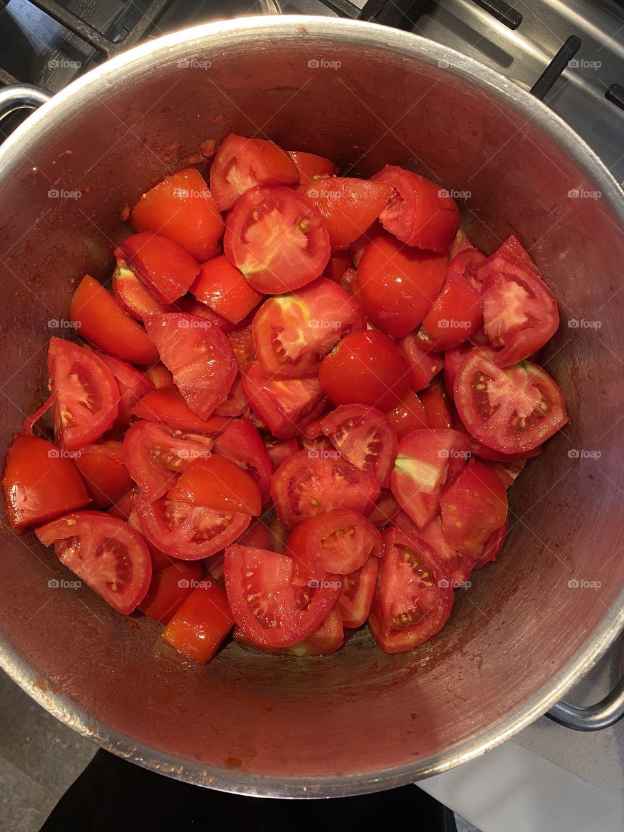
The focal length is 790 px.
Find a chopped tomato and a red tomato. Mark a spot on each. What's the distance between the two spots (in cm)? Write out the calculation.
Chopped tomato: at (103, 556), depth ≈ 40.4 cm
Red tomato: at (409, 593), depth ≈ 41.7 cm
Difference across the image ≈ 16.0 cm
Depth difference = 41.7 − 40.4 = 1.3 cm
Total distance = √(difference across the image² + depth difference²) = √(16.0² + 1.3²) = 16.1 cm
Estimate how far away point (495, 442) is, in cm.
41.5
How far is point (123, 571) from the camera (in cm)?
40.6
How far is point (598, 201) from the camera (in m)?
0.370
